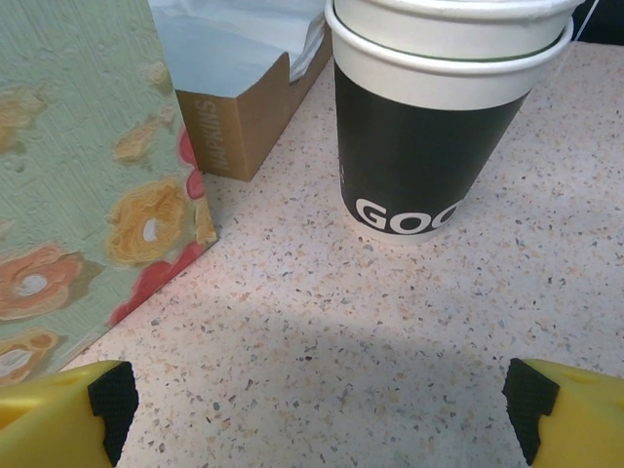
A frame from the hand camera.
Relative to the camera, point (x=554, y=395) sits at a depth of 3.0 inches.
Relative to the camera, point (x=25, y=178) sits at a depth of 4.3 inches.
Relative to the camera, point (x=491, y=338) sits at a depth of 6.9 inches.
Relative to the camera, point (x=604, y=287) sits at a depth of 7.6 inches.
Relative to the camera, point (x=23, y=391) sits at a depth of 2.9 inches.
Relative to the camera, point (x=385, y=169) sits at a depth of 6.5 inches.
